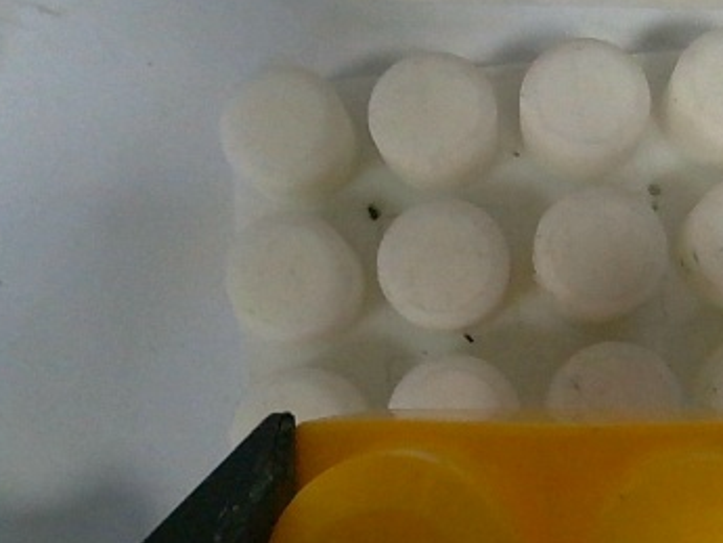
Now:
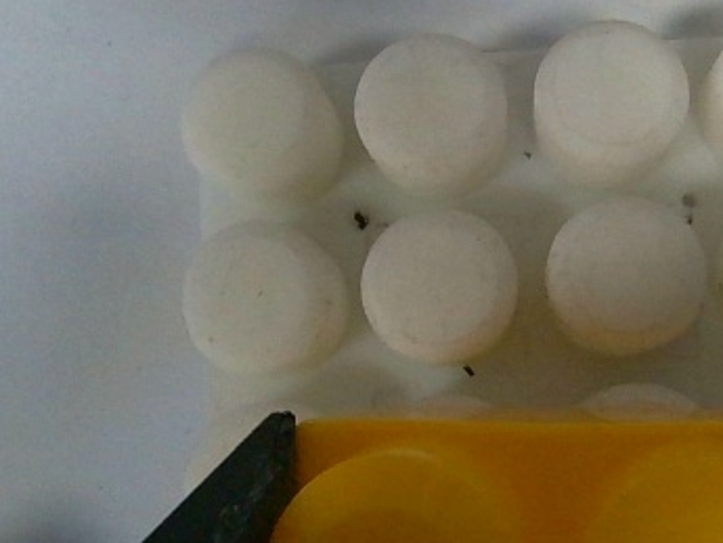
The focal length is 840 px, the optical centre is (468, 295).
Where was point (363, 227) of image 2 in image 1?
[376, 217]
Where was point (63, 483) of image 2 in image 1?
[118, 444]
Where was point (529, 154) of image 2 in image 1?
[517, 152]
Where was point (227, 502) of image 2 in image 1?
on the gripper
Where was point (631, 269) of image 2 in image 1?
[605, 245]
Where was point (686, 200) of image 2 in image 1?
[650, 188]
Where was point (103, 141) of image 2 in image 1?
[146, 149]
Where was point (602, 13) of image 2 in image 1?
[577, 33]
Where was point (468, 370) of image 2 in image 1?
[468, 337]
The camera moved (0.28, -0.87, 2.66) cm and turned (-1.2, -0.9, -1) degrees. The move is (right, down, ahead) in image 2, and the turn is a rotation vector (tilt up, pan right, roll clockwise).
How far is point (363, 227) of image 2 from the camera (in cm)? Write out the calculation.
In image 1: (376, 217)
Lens distortion: small
Corrected for the turn = (376, 217) rotated by (1.2, 0.9, 1) degrees = (391, 198)
Parallax in y = 198 - 227 = -29 px
Pixels from centre = 198 - 295 = -97 px
Depth = (focal length · move down - pixels from centre · move ahead) / parallax = (840 · (-0.87) - (-97) · 2.66) / (-29) = (-730.8 - (-258.02)) / (-29) = -472.78 / (-29) = 16.3 cm
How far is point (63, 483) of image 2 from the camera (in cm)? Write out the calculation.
In image 1: (118, 444)
Lens distortion: small
Corrected for the turn = (118, 444) rotated by (1.2, 0.9, 1) degrees = (132, 419)
Parallax in x = 132 - 63 = 69 px
Pixels from centre = 132 - 468 = -336 px
Depth = (focal length · move right - pixels from centre · move ahead) / parallax = (840 · 0.28 - (-336) · 2.66) / 69 = (235.2 - (-893.76)) / 69 = 1128.96 / 69 = 16.4 cm
